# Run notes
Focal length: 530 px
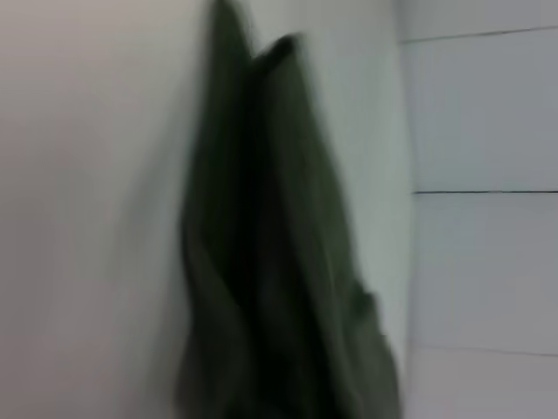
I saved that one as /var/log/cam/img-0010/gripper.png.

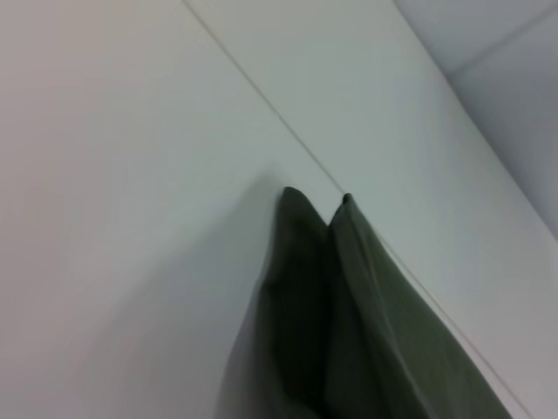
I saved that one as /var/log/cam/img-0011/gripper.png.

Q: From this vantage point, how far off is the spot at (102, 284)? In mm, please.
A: I'd say 183 mm.
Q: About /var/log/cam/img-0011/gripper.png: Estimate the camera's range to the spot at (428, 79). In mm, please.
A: The camera is 777 mm from the spot at (428, 79).
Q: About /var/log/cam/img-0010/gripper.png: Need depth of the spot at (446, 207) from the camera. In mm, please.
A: Around 1203 mm.
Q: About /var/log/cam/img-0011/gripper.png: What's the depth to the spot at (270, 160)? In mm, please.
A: It's about 314 mm away.
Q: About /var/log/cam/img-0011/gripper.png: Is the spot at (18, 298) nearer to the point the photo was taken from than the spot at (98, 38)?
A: yes
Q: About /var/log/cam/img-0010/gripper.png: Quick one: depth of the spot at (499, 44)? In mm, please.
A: I'd say 940 mm.
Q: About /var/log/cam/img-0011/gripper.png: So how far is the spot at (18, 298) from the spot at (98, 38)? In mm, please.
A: Looks like 136 mm.
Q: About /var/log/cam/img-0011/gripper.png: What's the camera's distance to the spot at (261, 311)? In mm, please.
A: The depth is 240 mm.
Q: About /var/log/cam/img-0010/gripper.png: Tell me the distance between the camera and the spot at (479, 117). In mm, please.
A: The spot at (479, 117) sits about 1058 mm away.
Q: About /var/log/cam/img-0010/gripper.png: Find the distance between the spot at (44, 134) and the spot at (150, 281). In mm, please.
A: Approximately 61 mm.
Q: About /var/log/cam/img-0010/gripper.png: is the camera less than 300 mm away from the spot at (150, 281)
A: yes
